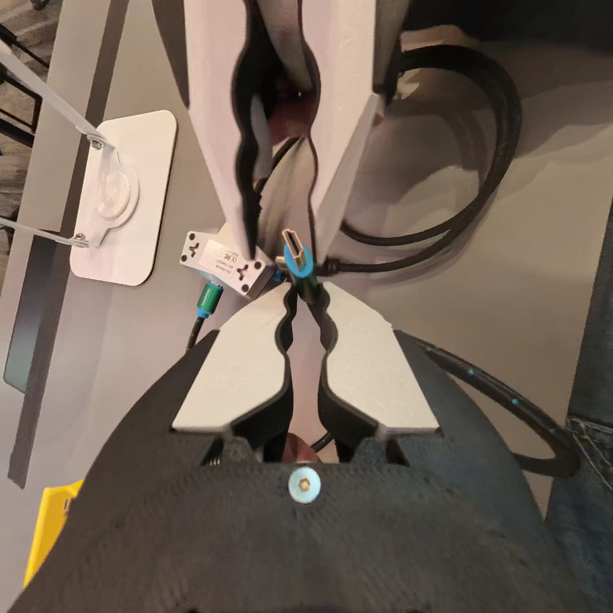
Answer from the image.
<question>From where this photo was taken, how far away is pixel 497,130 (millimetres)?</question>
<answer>The camera is 183 millimetres from pixel 497,130.</answer>
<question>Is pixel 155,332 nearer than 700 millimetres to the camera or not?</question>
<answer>yep</answer>
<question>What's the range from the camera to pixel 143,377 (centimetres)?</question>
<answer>It's about 30.9 centimetres away.</answer>
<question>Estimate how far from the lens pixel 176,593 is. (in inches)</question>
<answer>The depth is 1.5 inches.</answer>
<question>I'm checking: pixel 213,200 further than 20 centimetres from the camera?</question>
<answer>yep</answer>
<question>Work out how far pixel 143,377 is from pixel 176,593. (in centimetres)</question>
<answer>Approximately 32.7 centimetres.</answer>
